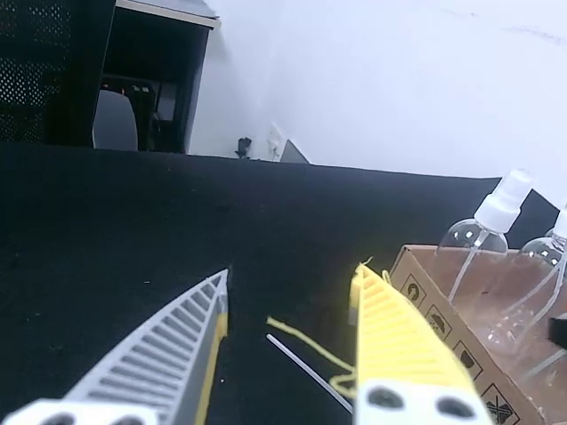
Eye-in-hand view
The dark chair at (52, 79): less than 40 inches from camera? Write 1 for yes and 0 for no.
1

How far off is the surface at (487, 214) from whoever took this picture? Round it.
Approximately 28 centimeters

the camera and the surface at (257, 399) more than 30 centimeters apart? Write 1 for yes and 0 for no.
0

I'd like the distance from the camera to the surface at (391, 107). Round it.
Approximately 111 centimeters

